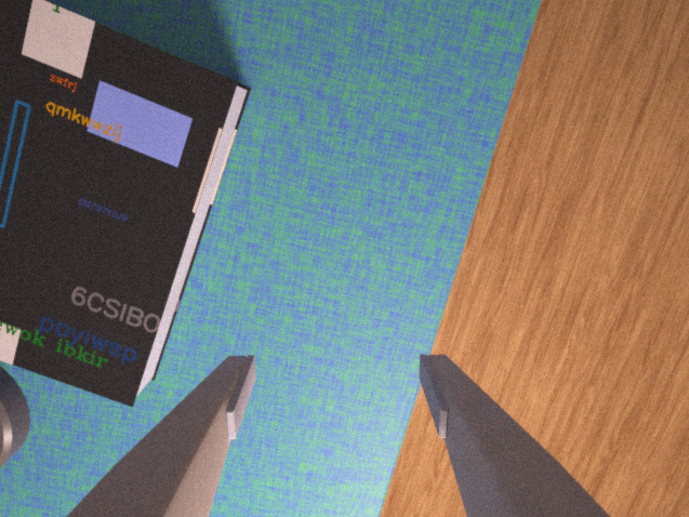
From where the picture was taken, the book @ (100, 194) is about 23.9 centimetres away.
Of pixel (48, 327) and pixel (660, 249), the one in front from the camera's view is pixel (48, 327).
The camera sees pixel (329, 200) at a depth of 27.0 centimetres.
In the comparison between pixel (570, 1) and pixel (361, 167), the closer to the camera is pixel (361, 167).
